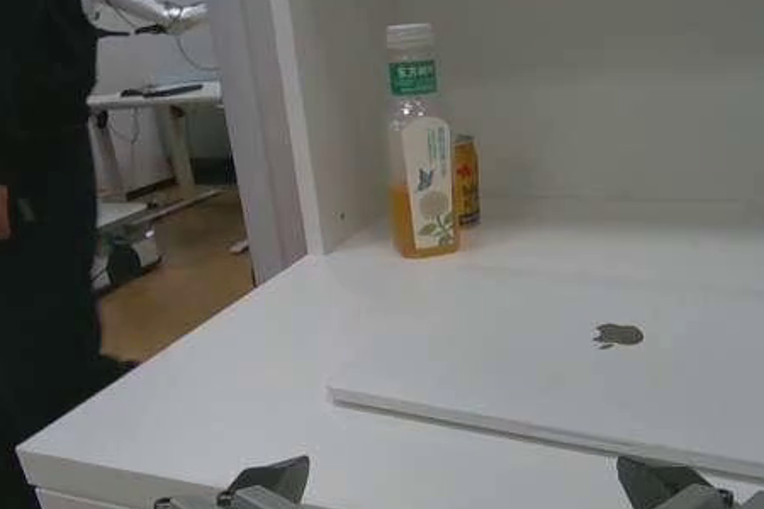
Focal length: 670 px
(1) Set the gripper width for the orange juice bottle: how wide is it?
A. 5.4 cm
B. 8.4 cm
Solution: A
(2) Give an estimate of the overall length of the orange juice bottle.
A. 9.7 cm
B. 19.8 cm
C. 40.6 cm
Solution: B
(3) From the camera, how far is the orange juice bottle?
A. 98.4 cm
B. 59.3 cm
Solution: B
